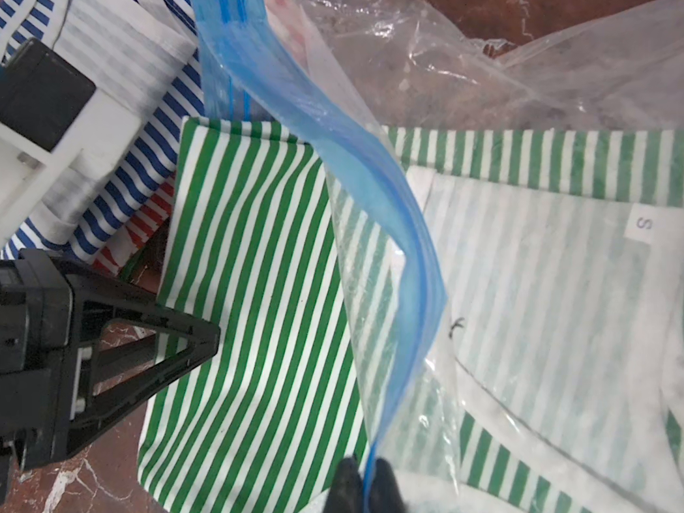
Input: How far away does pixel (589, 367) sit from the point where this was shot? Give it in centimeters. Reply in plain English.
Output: From where the picture was taken, pixel (589, 367) is about 18.8 centimeters away.
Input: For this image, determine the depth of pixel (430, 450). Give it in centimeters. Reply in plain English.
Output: Pixel (430, 450) lies at roughly 21.2 centimeters from the camera.
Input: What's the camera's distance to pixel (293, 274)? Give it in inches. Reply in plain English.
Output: From the viewpoint of this photo, pixel (293, 274) is 9.3 inches away.
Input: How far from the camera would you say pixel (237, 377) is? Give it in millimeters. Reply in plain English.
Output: The distance between the lens and pixel (237, 377) is 249 millimeters.
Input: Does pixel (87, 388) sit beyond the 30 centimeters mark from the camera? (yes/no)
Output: No
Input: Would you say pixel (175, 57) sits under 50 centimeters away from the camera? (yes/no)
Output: Yes
